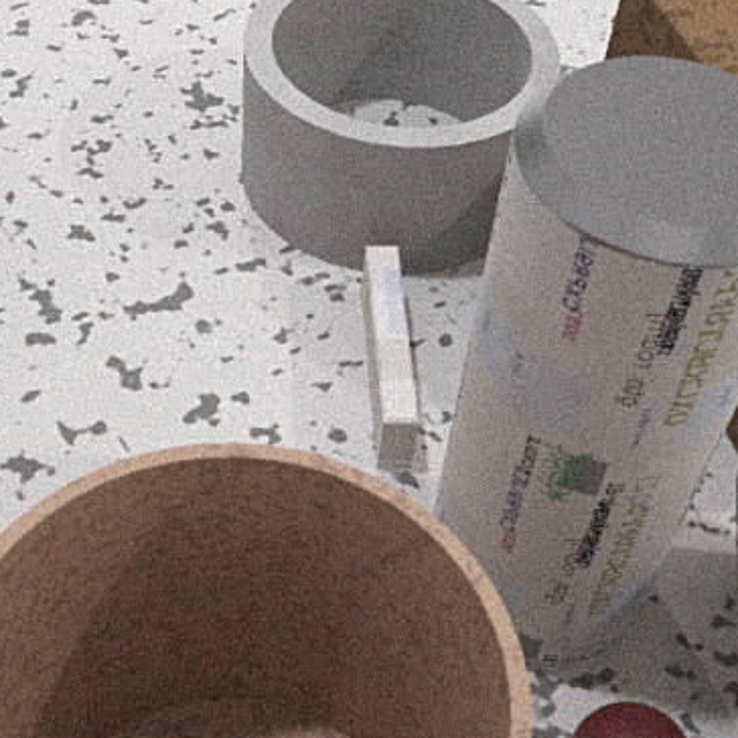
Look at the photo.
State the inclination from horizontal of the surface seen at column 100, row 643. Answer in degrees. About 89°.
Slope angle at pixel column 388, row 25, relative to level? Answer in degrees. About 90°.
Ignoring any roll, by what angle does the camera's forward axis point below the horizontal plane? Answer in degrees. About 49°.
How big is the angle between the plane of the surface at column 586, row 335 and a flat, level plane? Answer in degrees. About 90°.
